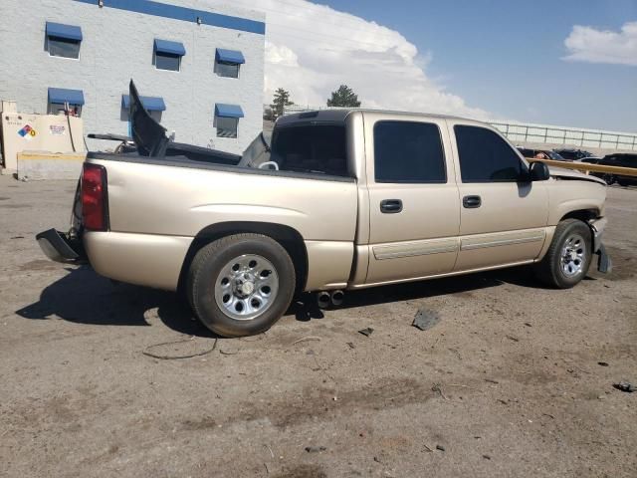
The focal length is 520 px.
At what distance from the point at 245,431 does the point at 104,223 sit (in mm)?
1724

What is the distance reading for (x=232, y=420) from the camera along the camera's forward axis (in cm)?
292

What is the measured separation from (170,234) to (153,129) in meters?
1.12

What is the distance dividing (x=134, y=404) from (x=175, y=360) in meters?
0.60

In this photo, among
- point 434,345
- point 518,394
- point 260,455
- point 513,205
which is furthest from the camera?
point 513,205

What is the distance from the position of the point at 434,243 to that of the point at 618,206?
12774mm

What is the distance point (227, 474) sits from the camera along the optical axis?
2461mm

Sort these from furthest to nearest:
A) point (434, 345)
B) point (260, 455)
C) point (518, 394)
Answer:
point (434, 345)
point (518, 394)
point (260, 455)

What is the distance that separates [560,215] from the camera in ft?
18.2

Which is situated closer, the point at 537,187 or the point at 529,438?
the point at 529,438

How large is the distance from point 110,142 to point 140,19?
240 inches

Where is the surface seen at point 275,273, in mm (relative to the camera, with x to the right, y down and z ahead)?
(-337, 267, 4012)

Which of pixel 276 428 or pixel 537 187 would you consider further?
pixel 537 187

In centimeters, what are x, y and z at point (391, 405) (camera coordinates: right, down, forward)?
(45, 103, 317)

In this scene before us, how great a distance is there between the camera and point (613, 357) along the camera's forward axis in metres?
4.07

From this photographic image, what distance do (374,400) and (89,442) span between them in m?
1.64

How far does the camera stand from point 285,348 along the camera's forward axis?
12.9 feet

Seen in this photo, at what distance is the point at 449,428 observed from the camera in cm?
295

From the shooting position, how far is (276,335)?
13.7 feet

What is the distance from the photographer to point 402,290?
18.2ft

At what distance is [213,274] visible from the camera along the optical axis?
376cm

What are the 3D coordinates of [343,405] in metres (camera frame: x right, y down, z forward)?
(0.15, 1.02, 3.14)

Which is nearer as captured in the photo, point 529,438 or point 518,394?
point 529,438
